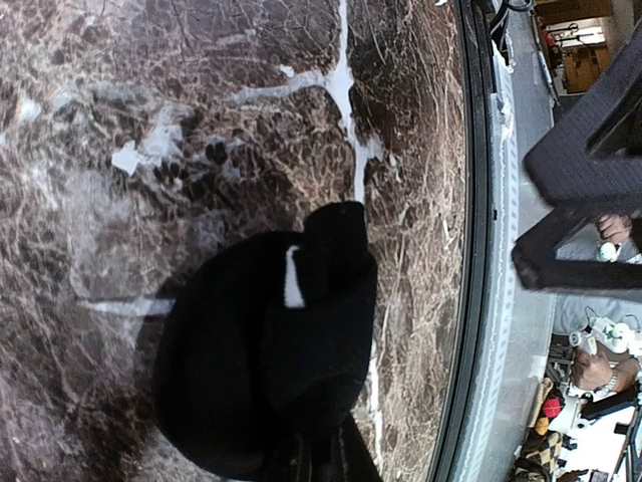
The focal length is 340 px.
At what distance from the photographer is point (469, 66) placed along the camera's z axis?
0.204 metres

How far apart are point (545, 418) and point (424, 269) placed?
21.76 inches

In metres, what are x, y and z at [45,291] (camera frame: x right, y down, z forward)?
(-0.053, 0.010, 0.053)

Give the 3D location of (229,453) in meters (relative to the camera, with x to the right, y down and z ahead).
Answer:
(-0.020, 0.051, 0.071)

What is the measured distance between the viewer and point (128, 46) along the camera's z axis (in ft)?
0.202

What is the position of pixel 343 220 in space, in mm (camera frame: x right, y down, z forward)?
(7, -5, 77)

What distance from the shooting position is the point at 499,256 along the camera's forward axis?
0.227 meters

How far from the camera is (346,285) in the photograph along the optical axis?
0.076 meters

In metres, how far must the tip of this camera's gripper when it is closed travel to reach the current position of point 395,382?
0.059

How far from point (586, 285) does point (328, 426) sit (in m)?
0.083

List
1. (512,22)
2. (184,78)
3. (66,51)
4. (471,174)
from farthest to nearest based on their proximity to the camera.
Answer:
(512,22) > (471,174) > (184,78) > (66,51)

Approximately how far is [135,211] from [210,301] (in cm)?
2.5

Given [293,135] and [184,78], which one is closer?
[184,78]

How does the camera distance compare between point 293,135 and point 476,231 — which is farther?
point 476,231

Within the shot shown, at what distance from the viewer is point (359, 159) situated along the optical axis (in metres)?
0.117

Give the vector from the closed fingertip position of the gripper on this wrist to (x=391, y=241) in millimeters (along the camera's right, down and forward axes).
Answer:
(28, -54, 40)

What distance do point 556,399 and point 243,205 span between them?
2.141ft

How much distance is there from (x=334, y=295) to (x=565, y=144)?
6.5cm

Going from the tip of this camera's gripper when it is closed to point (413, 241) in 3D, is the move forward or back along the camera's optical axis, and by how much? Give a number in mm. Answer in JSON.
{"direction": "forward", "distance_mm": 53}

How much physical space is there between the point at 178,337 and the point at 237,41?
0.076m

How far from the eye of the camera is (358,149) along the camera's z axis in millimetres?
117

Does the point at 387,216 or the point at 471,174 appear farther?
the point at 471,174

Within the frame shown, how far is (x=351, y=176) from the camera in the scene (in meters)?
0.115

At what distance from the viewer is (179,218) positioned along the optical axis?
0.074 m

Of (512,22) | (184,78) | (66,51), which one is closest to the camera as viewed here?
(66,51)

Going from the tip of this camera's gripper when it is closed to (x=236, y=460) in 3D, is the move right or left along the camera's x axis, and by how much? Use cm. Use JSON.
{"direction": "left", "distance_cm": 2.1}

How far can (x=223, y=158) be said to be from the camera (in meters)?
0.081
